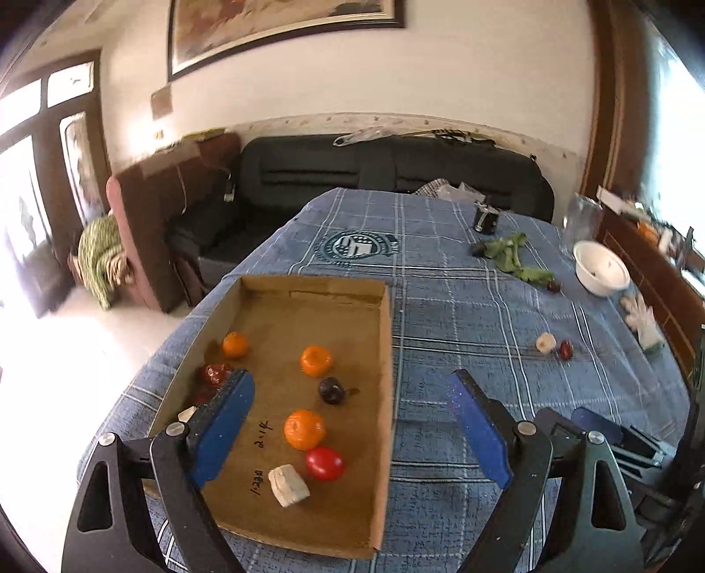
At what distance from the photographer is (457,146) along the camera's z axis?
1.183 metres

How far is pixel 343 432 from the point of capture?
0.225 metres

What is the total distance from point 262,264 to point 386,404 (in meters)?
0.308

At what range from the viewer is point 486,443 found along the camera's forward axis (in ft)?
0.235

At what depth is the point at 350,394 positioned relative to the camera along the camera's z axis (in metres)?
0.259

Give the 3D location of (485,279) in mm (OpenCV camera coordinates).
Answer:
(219, -29, 403)

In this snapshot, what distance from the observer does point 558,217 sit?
4.210 feet

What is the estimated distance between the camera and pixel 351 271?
1.392ft

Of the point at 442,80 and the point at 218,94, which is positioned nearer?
the point at 442,80

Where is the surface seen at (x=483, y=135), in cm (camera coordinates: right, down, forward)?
(74.5, -90.8, 120.2)

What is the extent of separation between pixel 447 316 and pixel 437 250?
7.04 inches

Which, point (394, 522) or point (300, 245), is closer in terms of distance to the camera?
point (394, 522)

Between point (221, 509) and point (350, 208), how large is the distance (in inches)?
24.68

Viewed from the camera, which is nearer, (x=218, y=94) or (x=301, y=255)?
(x=301, y=255)

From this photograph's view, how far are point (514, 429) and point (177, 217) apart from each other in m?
1.624

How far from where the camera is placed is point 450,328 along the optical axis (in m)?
0.332

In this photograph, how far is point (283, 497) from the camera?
156mm
